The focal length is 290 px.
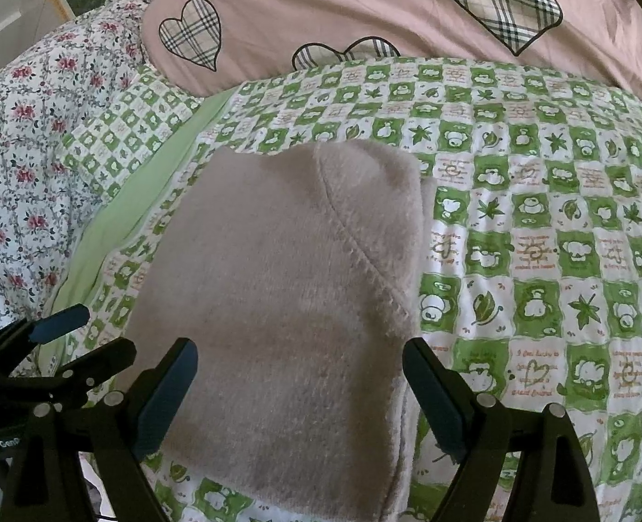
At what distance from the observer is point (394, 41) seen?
1.148 ft

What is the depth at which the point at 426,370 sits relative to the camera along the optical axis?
0.09 m

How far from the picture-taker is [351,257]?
16.6cm

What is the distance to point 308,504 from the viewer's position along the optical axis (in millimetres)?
105

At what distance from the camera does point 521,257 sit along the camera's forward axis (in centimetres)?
18.1

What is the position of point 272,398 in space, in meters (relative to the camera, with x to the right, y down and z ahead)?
(-0.025, 0.076, 0.142)

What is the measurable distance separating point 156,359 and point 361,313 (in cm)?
14.0

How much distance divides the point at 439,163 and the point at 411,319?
19.6cm

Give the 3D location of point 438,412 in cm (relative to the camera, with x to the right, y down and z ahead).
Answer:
(3.9, 4.8, 7.7)

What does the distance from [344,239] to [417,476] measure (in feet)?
0.51

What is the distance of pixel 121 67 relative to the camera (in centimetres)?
46.2

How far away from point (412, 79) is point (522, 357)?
370 millimetres

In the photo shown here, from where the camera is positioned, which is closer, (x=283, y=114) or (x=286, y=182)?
(x=286, y=182)

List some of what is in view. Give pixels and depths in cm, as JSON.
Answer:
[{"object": "garment", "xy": [284, 309], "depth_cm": 16.1}]

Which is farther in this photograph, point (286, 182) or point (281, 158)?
point (281, 158)

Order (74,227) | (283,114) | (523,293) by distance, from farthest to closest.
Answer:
(74,227)
(283,114)
(523,293)

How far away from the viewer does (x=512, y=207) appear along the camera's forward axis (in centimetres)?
21.1

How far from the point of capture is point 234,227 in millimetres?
201
